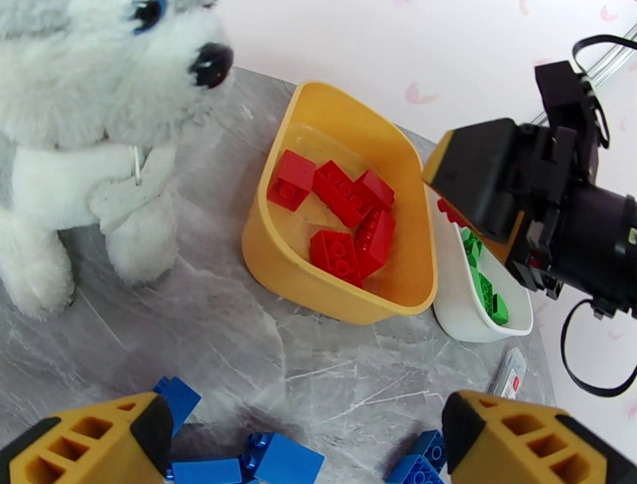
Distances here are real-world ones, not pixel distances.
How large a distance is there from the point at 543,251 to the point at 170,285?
0.221 m

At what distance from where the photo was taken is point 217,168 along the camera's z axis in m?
0.285

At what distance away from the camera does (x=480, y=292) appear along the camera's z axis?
0.356 meters

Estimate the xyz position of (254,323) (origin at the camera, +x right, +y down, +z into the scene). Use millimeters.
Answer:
(-39, 53, 235)

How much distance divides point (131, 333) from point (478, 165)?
0.220 meters

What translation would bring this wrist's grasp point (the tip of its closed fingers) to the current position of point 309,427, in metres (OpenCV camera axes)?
(-0.002, 0.079, 0.125)

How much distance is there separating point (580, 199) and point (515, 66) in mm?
484

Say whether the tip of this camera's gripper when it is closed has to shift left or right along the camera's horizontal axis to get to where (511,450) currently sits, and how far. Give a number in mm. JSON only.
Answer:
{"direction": "right", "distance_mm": 43}

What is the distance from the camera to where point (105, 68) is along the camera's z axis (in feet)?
0.219

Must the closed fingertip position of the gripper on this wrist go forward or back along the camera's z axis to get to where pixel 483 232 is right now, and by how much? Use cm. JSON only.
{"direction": "forward", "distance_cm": 5.1}

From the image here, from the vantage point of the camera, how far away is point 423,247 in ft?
0.950

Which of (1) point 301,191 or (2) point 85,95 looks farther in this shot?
(1) point 301,191

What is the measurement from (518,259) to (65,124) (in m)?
0.194

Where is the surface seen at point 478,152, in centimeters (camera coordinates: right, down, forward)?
(8.5, -4.9, 14.7)

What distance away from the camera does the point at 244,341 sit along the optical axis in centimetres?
22.5

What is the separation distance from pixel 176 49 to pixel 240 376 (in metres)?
0.195

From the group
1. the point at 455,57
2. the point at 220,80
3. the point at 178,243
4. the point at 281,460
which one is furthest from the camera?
the point at 455,57

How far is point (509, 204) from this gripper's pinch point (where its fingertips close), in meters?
0.122

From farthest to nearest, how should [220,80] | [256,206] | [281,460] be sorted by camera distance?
[256,206], [281,460], [220,80]

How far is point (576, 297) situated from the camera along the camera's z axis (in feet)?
1.595

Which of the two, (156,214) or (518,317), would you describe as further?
(518,317)

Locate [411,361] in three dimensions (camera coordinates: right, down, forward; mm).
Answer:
(97, 106, 296)

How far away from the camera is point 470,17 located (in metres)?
0.340

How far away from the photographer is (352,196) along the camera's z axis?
0.328m

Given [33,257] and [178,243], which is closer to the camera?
[33,257]

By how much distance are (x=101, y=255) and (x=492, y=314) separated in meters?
0.416

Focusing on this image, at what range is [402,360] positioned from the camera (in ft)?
0.955
